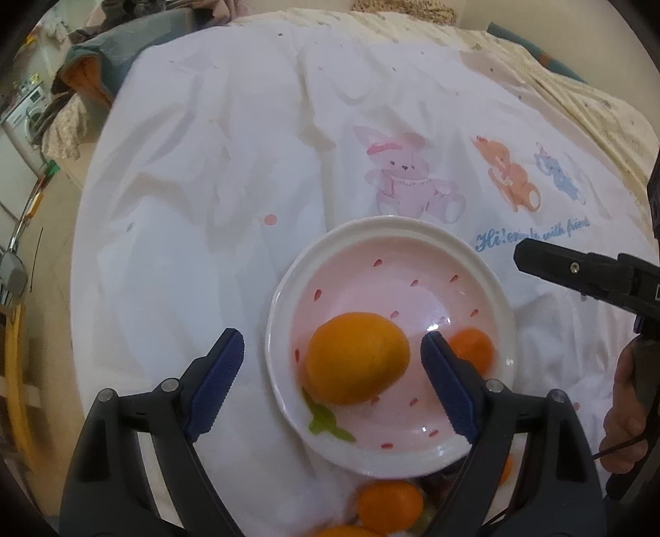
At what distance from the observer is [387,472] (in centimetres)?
11.9

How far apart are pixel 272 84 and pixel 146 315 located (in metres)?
0.349

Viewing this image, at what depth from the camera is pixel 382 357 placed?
0.421ft

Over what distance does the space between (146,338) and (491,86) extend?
0.784 metres

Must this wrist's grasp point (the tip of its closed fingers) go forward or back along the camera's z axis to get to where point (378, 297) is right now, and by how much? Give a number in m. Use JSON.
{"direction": "forward", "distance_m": 0.071}

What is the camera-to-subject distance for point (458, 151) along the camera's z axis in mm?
275

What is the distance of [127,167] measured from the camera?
0.625 ft

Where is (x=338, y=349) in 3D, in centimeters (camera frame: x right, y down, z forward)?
(0.4, 4.4, 13.0)

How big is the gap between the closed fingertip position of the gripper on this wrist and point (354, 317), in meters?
0.019

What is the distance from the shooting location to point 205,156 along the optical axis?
230 millimetres

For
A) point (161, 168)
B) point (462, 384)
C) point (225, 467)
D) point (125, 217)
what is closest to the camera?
point (462, 384)

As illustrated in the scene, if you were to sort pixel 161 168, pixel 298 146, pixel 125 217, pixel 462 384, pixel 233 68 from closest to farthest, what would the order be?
pixel 462 384 → pixel 125 217 → pixel 161 168 → pixel 298 146 → pixel 233 68

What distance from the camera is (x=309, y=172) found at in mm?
239

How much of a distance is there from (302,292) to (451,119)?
1.128ft

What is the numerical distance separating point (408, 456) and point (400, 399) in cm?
4.7

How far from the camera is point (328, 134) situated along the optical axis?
266 mm

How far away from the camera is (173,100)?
0.740 ft

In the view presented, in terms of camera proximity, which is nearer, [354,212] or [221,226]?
[221,226]

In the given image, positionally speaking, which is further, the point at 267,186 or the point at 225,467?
the point at 267,186

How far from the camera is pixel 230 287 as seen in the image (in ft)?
0.591

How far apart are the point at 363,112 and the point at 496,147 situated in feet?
0.692

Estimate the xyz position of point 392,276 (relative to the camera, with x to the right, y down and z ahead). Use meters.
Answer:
(0.051, 0.010, 0.209)

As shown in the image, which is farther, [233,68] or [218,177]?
[233,68]

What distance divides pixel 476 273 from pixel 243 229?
0.672ft

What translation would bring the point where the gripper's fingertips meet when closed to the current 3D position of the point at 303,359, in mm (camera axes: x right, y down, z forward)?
(-19, 29, 33)

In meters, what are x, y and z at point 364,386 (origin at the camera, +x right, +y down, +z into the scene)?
(0.017, 0.065, 0.125)

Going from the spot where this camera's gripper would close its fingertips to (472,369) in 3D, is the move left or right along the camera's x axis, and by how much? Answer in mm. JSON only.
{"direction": "right", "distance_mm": 52}
